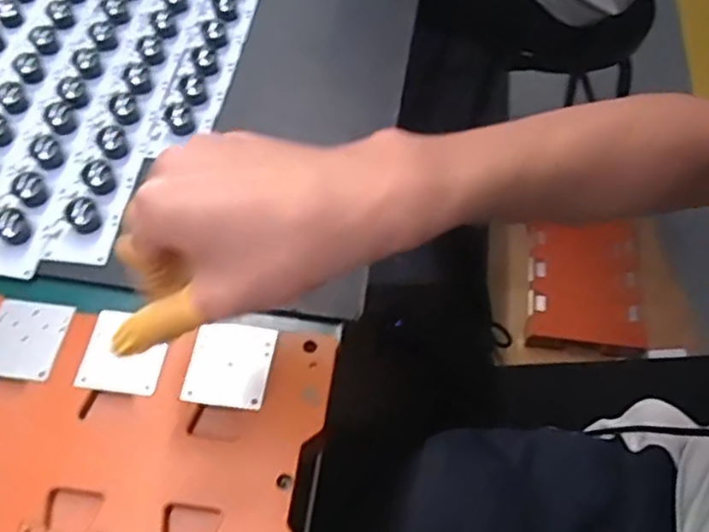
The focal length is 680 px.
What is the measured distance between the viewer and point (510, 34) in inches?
39.59

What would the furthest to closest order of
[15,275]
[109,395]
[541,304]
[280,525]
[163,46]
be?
[541,304], [163,46], [15,275], [109,395], [280,525]

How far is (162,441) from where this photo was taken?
1.161 feet

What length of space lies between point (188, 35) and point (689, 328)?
3.209 feet

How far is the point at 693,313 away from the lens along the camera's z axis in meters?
1.139

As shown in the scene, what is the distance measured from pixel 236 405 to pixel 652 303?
3.094ft

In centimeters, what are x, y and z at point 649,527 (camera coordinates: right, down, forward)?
(21.4, 19.0, 49.1)

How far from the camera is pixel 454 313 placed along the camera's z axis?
99.6cm

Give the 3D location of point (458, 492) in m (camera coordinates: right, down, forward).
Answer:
(0.079, 0.171, 0.512)

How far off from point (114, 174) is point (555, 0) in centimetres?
65.8

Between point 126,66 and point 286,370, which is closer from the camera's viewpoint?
point 286,370

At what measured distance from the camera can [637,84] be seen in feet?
3.733

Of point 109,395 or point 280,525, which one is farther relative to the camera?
point 109,395

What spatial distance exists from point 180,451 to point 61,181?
234mm

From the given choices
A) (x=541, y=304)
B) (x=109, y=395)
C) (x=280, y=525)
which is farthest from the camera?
(x=541, y=304)

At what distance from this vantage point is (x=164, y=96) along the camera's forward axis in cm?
52.2

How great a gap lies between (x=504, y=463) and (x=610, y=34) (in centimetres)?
69.5

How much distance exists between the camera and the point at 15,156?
490 mm

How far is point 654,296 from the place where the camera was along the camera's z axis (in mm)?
1101

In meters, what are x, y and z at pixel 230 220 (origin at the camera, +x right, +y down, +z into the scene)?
(-0.050, -0.018, 0.272)

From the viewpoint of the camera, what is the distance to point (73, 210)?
44.6 cm

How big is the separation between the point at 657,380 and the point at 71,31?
83.4cm

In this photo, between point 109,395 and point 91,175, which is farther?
point 91,175
